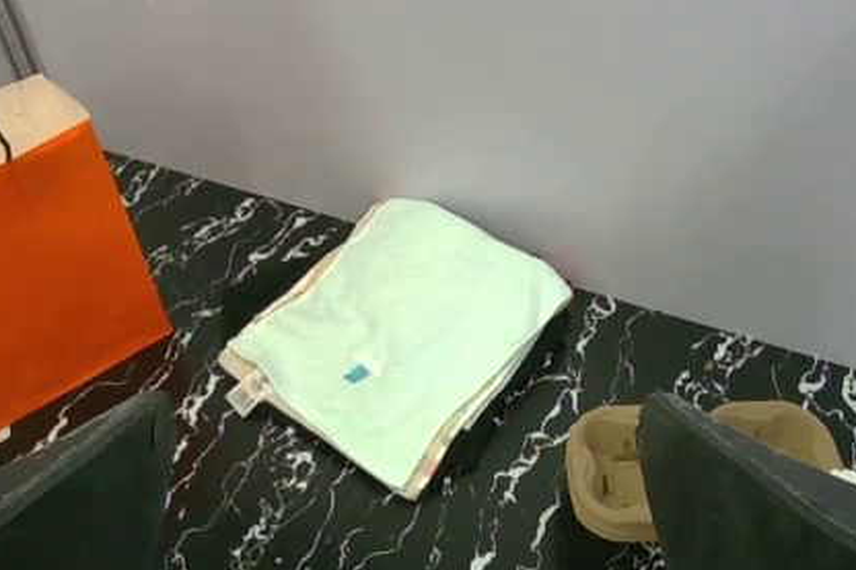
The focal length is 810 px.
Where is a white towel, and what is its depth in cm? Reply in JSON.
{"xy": [394, 346], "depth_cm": 78.9}
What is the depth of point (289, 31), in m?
0.825
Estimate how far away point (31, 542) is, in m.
0.093
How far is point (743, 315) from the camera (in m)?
0.818
